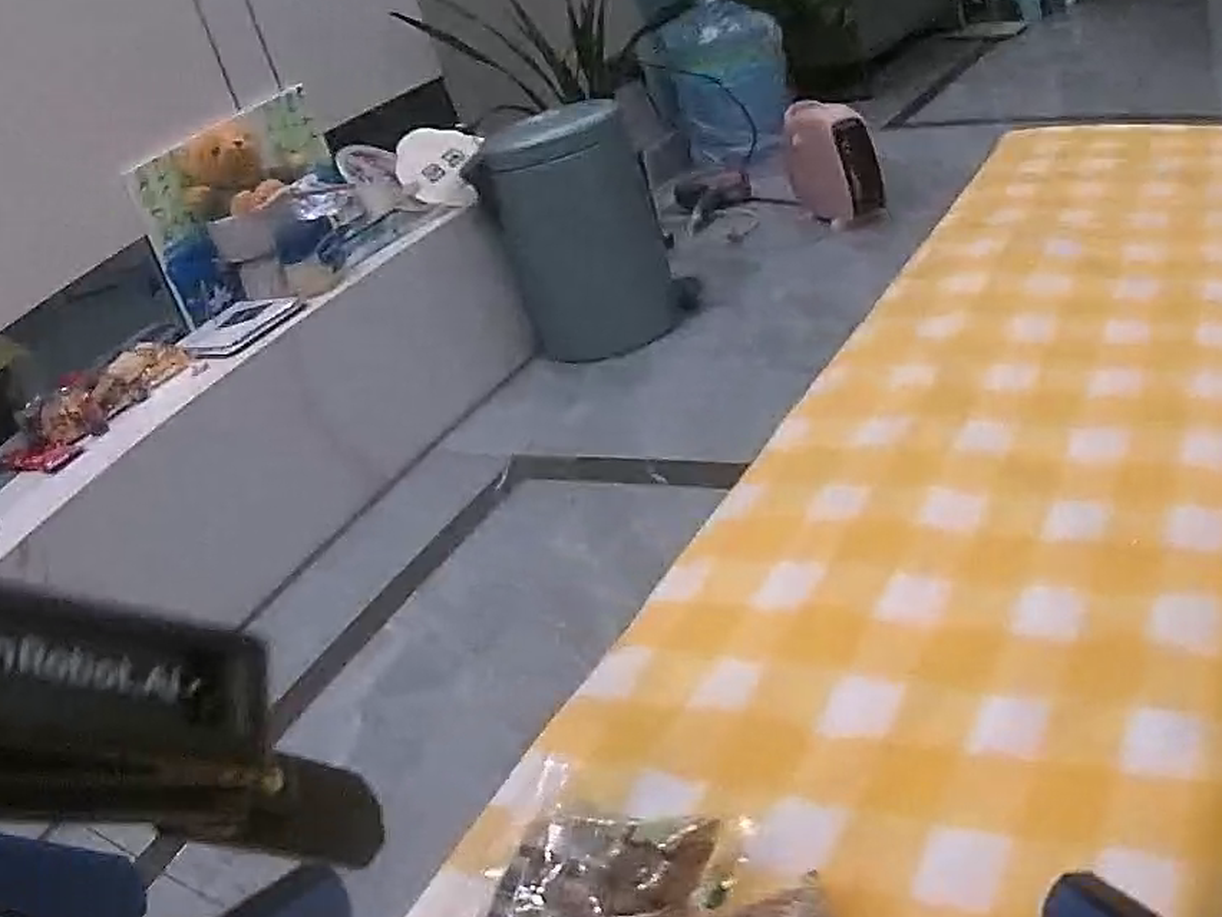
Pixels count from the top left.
(1) Estimate the grey bin's real width, not how big it looks in the image.
A) 38 centimeters B) 25 centimeters C) 16 centimeters D) 59 centimeters
Solution: B
